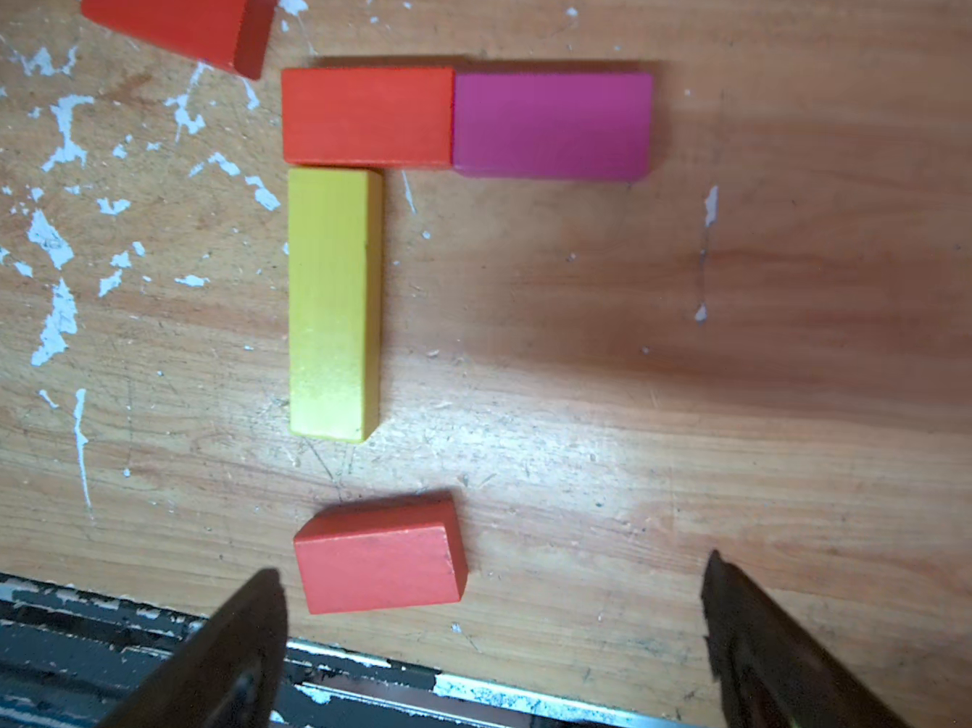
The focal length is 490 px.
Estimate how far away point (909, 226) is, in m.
0.152
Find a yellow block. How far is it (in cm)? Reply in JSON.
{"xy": [334, 302], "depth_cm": 16.9}
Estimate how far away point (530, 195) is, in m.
0.169
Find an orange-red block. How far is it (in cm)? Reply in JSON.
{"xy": [367, 117], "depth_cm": 15.8}
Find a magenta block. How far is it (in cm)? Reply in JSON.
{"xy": [551, 124], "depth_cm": 15.0}
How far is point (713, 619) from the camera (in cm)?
9.4
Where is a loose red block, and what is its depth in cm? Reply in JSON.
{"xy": [378, 559], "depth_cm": 17.9}
